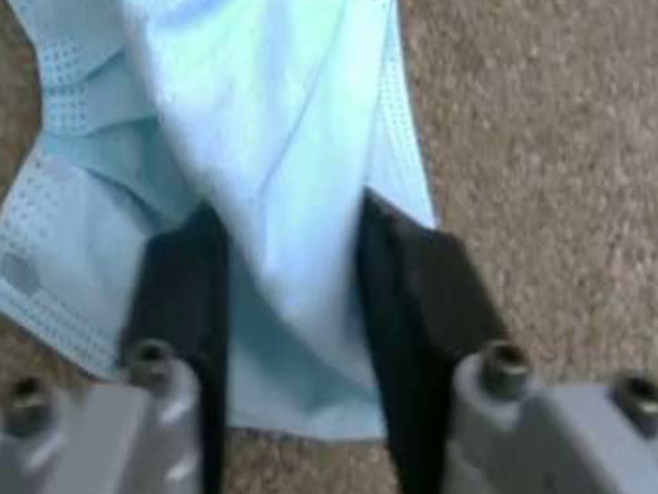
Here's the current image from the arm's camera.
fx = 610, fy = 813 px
What is the direct line distance between pixel x=198, y=347 and pixel x=207, y=30? Report lengths in centimetres. Tell me briefly.
Answer: Roughly 5.1 centimeters in a straight line.
Please report the distance between the lens and pixel x=207, y=30. Report lengths in centimetres. Tell me briefly.
Answer: Its depth is about 11.4 centimeters.
Of pixel x=129, y=111 and pixel x=198, y=347, which sits deeper in the scene? Tell me briefly.
Answer: Farther: pixel x=129, y=111
What depth would a depth sensor at the camera report for pixel x=412, y=301? Report lengths in centimetres. Tell me briefly.
Answer: Looks like 9.6 centimeters.
Is pixel x=30, y=224 nearer than 8.2 centimeters to the camera or not? Yes or no?
Answer: No
Give the depth of pixel x=203, y=124 relative to the camera. Report lengths in centimetres. Tell me briefly.
Answer: Approximately 11.0 centimeters.
